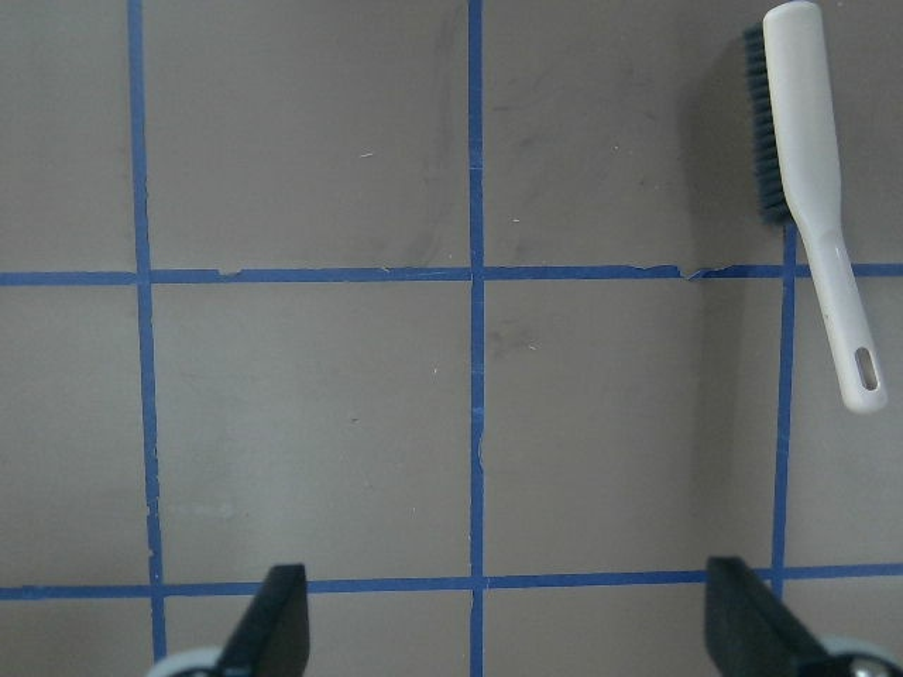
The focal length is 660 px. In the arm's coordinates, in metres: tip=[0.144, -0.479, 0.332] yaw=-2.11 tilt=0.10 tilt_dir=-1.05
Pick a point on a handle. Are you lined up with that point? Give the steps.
Handle: at (864, 391)
Spot straight below the gripper: (453, 409)
Error right in the picture ≈ 0.258 m
Error up in the picture ≈ 0.016 m
Picture right, in the arm's axes = (cos(yaw), sin(yaw)) = (cos(-2.11), sin(-2.11)) = (-0.513, -0.858)
Picture up, in the arm's axes = (-sin(yaw), cos(yaw)) = (0.858, -0.513)
Move = error right × picture right + error up × picture up = 0.258 × (-0.513, -0.858) + 0.016 × (0.858, -0.513) = (-0.119, -0.230) m
New position = tip + move = (0.144, -0.479) + (-0.119, -0.230) = (0.025, -0.709) m
Distance to move = √((-0.119)² + (-0.230)²) = 0.259 m
Lined up (within 0.02 m)? 0.259 ≥ 0.02, so no
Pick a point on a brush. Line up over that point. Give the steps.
Brush: at (797, 161)
Spot straight below the gripper: (453, 409)
Error right in the picture ≈ 0.231 m
Error up in the picture ≈ 0.169 m
Picture right, in the arm's axes = (cos(yaw), sin(yaw)) = (cos(-2.11), sin(-2.11)) = (-0.513, -0.858)
Picture up, in the arm's axes = (-sin(yaw), cos(yaw)) = (0.858, -0.513)
Move = error right × picture right + error up × picture up = 0.231 × (-0.513, -0.858) + 0.169 × (0.858, -0.513) = (0.026, -0.285) m
New position = tip + move = (0.144, -0.479) + (0.026, -0.285) = (0.170, -0.764) m
Distance to move = √(0.026² + (-0.285)²) = 0.286 m
Lined up to begin with (within 0.02 m)? 0.286 ≥ 0.02, so no
